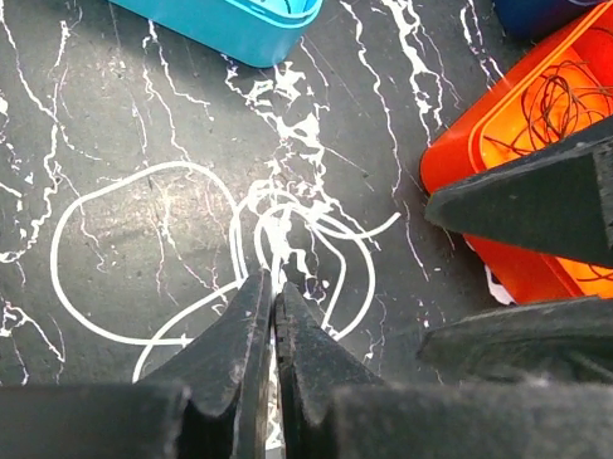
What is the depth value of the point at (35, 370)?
About 26.9 cm.
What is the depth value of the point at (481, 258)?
About 37.5 cm.
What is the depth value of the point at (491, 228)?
About 19.4 cm.
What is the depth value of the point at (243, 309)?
About 11.4 cm.
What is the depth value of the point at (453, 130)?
About 36.4 cm.
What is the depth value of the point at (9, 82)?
About 28.4 cm.
